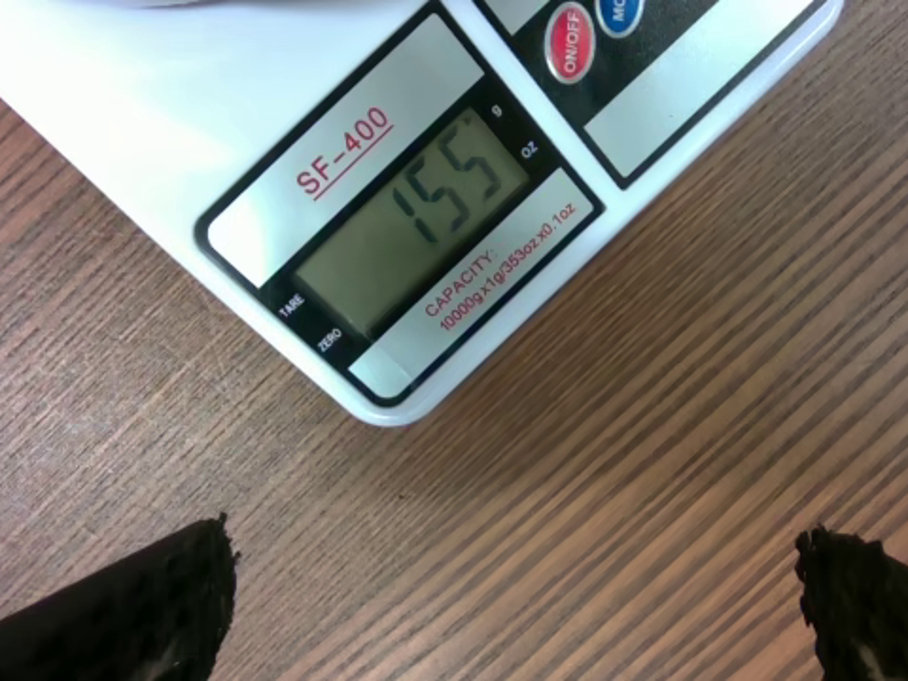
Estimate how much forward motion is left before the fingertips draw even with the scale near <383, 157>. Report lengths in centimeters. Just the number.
5.8
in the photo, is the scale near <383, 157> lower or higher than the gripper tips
higher
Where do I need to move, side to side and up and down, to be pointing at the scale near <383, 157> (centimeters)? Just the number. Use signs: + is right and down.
-3.0, -5.1
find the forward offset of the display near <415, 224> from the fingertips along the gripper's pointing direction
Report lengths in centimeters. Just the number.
5.7
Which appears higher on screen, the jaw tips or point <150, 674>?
the jaw tips
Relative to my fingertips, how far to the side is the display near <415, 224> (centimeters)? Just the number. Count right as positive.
-2.5
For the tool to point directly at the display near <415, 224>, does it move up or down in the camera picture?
up
